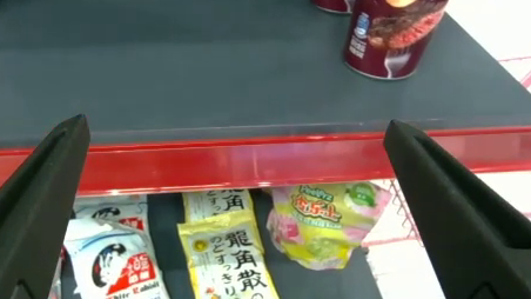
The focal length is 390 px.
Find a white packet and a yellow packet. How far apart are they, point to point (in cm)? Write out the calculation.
White packet: pixel (118, 281), depth ≈ 57.8 cm
Yellow packet: pixel (229, 271), depth ≈ 61.4 cm
Offset in the image plane ≈ 16.9 cm
Depth offset = 61.4 - 57.8 = 3.6 cm
Total distance = √(offset in the image plane² + depth offset²) = √(16.9² + 3.6²) = 17.3 cm
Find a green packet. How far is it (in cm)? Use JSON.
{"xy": [329, 218], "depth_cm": 57.1}
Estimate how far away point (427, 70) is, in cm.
34.2
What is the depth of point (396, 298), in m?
1.125
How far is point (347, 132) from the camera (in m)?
0.287
